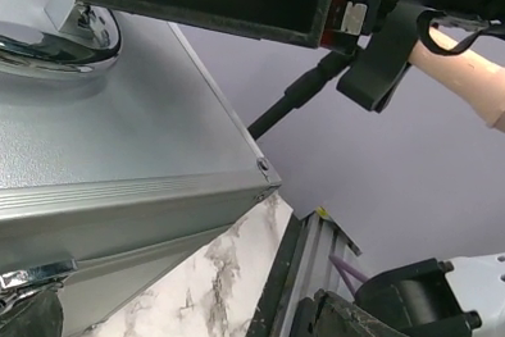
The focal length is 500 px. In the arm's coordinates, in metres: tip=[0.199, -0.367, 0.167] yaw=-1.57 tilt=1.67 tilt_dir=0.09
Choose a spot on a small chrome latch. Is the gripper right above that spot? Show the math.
Small chrome latch: at (13, 287)
Where the gripper would land: (179, 305)
Offset right in the picture ≈ -0.041 m
Offset up in the picture ≈ -0.002 m
Picture right, in the arm's axes = (cos(yaw), sin(yaw)) = (cos(-1.57), sin(-1.57)) = (0.001, -1.000)
Picture up, in the arm's axes = (-sin(yaw), cos(yaw)) = (1.000, 0.001)
Move = offset right * picture right + offset up * picture up = -0.041 * (0.001, -1.000) + (-0.002) * (1.000, 0.001) = (-0.002, 0.041) m
New position = tip + move = (0.199, -0.367) + (-0.002, 0.041) = (0.197, -0.326) m
Length of the move = sqrt((-0.002)^2 + 0.041^2) = 0.041 m
Lined up (within 0.02 m)? 0.041 >= 0.02, so no
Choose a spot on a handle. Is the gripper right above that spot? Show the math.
Handle: at (85, 49)
Where the gripper would land: (179, 305)
Offset right in the picture ≈ -0.058 m
Offset up in the picture ≈ 0.057 m
Picture right, in the arm's axes = (cos(yaw), sin(yaw)) = (cos(-1.57), sin(-1.57)) = (0.001, -1.000)
Picture up, in the arm's axes = (-sin(yaw), cos(yaw)) = (1.000, 0.001)
Move = offset right * picture right + offset up * picture up = -0.058 * (0.001, -1.000) + 0.057 * (1.000, 0.001) = (0.057, 0.058) m
New position = tip + move = (0.199, -0.367) + (0.057, 0.058) = (0.256, -0.309) m
Length of the move = sqrt(0.057^2 + 0.058^2) = 0.081 m
Lined up (within 0.02 m)? 0.081 >= 0.02, so no
